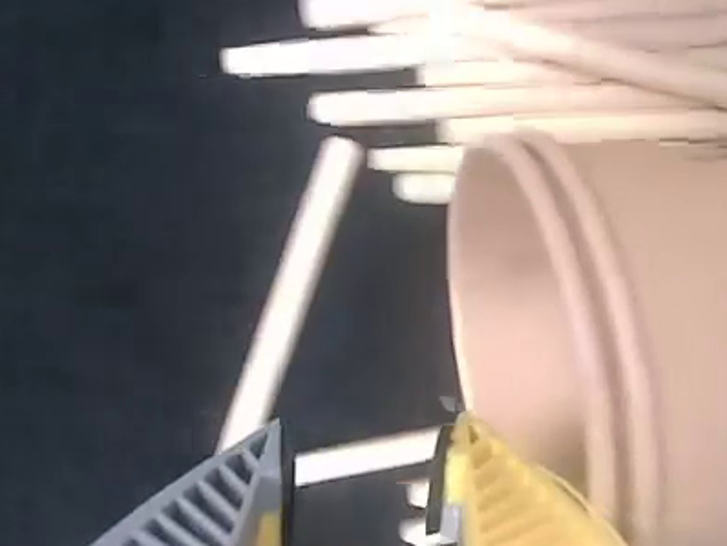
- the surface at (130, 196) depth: 6.6 in
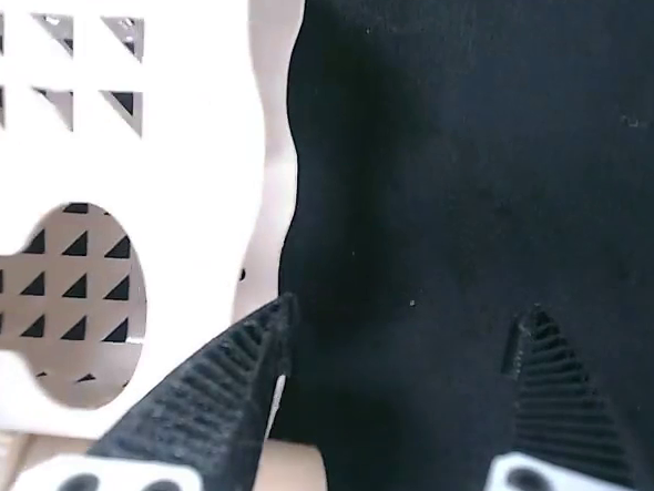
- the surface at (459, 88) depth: 7.0 in
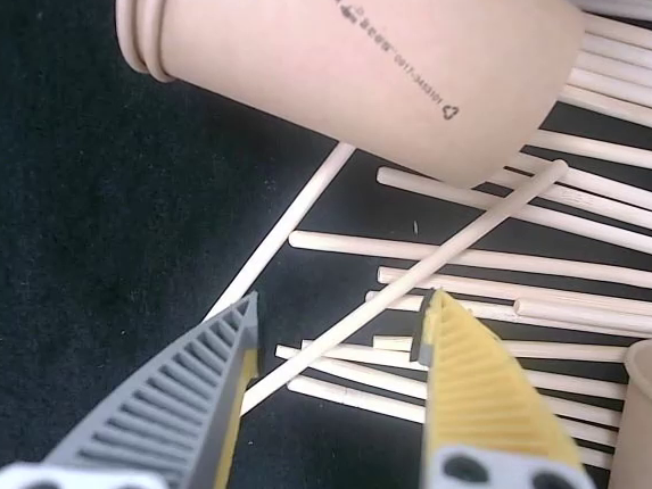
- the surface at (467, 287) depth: 6.9 in
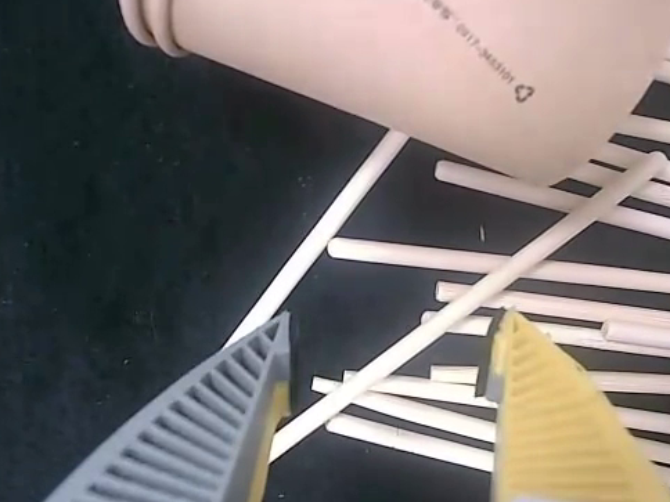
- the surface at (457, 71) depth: 4.4 in
